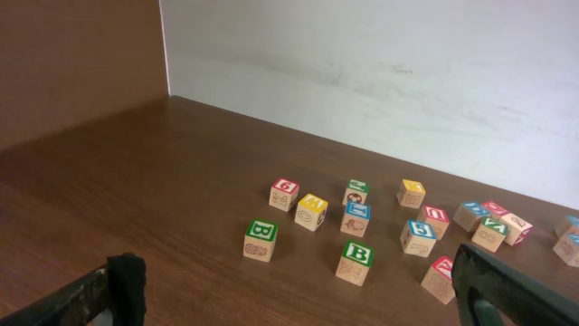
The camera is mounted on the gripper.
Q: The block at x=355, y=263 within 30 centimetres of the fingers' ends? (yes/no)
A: yes
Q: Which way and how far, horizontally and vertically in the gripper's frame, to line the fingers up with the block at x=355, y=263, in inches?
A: right 2.6 inches and down 5.9 inches
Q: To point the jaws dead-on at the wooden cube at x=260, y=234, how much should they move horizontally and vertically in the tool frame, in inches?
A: left 1.2 inches and down 5.2 inches
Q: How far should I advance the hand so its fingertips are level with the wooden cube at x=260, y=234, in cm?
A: 17.4 centimetres
